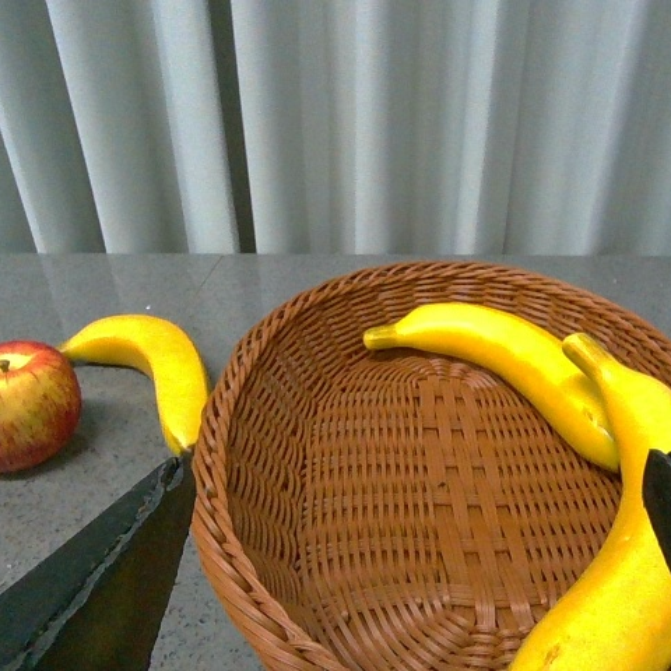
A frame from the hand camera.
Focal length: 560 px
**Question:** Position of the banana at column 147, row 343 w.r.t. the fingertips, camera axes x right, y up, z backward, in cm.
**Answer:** (-15.6, 2.2, -29.0)

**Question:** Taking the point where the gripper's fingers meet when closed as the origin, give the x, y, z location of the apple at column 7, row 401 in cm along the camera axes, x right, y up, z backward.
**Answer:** (-19.9, -1.0, -20.2)

